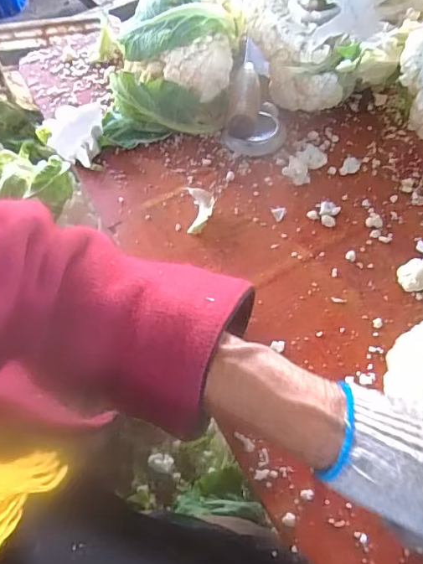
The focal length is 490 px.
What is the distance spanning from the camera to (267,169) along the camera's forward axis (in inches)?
17.59

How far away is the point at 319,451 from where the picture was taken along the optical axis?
235 mm

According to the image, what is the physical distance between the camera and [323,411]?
0.769ft

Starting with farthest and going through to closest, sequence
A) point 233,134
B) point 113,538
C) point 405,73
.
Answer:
point 233,134 → point 405,73 → point 113,538

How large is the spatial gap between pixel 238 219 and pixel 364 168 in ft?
0.430

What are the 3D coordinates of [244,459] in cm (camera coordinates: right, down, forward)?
(2.1, 11.4, 32.0)

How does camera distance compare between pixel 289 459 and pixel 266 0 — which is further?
pixel 266 0

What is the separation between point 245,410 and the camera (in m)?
0.258

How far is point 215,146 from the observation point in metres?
0.466

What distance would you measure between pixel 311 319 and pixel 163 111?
24.8 cm

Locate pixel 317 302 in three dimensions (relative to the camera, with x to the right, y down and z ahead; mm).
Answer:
(82, 15, 374)

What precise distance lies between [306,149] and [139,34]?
0.190 meters

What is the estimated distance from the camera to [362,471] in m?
0.219

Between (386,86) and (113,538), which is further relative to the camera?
(386,86)

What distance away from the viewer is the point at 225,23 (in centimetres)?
43.8

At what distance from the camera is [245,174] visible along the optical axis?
446 mm

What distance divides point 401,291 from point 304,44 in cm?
23.5

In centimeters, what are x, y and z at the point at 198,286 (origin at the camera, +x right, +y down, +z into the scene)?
(-0.7, 0.2, 29.5)

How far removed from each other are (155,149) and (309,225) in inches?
6.84

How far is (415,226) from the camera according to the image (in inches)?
15.86

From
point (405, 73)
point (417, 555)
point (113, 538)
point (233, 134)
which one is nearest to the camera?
point (113, 538)

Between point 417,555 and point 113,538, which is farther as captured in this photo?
point 417,555

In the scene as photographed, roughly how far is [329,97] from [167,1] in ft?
0.574
